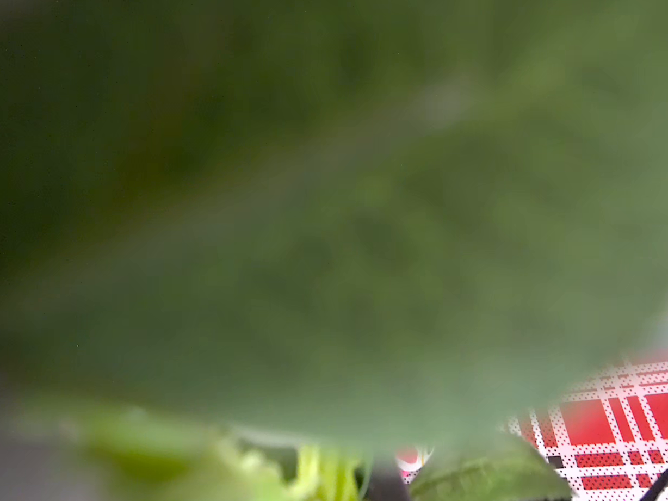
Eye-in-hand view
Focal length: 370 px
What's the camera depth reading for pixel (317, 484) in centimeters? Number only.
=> 7.5
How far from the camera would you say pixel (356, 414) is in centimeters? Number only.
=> 9.1
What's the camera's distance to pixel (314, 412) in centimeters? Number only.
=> 8.8
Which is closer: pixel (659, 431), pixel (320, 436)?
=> pixel (320, 436)
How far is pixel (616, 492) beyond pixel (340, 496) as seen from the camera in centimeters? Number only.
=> 52.8
